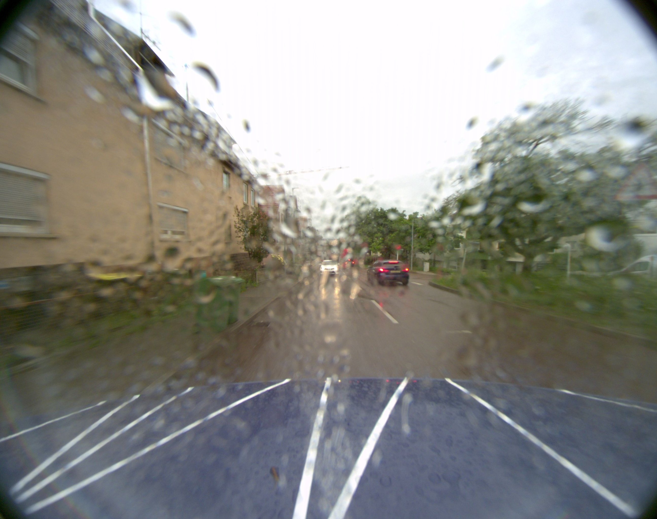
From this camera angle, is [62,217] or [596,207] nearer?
[62,217]

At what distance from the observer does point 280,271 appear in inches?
706

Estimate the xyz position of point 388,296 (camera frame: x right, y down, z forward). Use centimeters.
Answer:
(243, 142, 949)

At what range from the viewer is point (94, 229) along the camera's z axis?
5941 millimetres

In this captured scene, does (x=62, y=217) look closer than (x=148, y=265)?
Yes

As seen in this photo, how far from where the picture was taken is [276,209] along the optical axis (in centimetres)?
2539

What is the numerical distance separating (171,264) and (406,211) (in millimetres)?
44326

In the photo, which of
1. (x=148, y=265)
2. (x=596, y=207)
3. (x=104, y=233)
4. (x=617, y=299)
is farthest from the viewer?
(x=596, y=207)

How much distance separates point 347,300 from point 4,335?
7631mm

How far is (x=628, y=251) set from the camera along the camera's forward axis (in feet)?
64.3

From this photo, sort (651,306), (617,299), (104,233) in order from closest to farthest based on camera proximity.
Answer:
(651,306) → (617,299) → (104,233)

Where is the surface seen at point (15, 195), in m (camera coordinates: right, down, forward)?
(-6.16, -1.29, 4.52)

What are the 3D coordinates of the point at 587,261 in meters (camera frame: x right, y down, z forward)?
(24.48, -0.03, 21.94)

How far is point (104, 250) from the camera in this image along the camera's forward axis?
245 inches

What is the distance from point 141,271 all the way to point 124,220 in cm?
164

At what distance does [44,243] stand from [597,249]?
113 feet

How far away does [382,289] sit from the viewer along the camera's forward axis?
11.5 metres

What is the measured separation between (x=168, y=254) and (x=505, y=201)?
1277 cm

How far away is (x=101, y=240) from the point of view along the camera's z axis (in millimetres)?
6132

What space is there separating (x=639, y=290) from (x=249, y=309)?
9.39 meters

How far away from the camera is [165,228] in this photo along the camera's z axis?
8722 mm

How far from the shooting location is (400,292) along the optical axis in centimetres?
1073

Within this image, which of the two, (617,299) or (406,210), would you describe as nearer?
(617,299)
